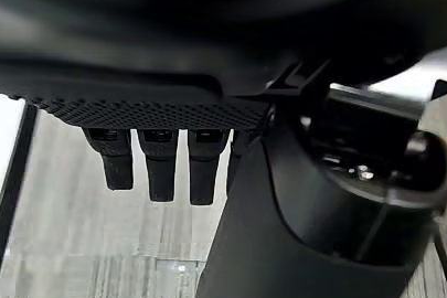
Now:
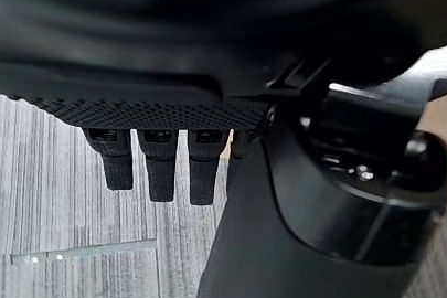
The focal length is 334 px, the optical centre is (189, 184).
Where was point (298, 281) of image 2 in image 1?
on the gripper
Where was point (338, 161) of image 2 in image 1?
on the gripper
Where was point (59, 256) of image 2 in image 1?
hidden
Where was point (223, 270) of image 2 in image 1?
on the gripper
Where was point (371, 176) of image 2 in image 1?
on the gripper
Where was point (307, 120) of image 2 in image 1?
on the gripper
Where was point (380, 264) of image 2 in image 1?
on the gripper
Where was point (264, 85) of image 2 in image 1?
on the gripper
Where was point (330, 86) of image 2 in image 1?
on the gripper
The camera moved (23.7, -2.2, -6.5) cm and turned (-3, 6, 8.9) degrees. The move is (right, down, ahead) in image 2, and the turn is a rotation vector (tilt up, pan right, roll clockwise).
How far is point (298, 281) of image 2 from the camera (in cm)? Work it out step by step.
Match in image 1: it moves with the camera, so can't triangulate
Depth by eye ≈ 6.5 cm
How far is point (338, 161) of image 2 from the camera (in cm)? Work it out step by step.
Match in image 1: it moves with the camera, so can't triangulate
Depth by eye ≈ 6.0 cm
